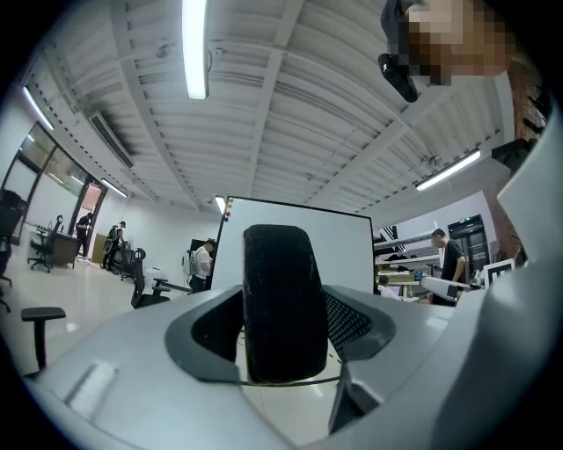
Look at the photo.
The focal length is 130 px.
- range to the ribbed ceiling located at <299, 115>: 1.36 meters
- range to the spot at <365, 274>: 0.90 meters
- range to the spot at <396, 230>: 4.94 meters
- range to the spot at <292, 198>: 3.41 meters
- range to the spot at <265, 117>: 1.25 meters
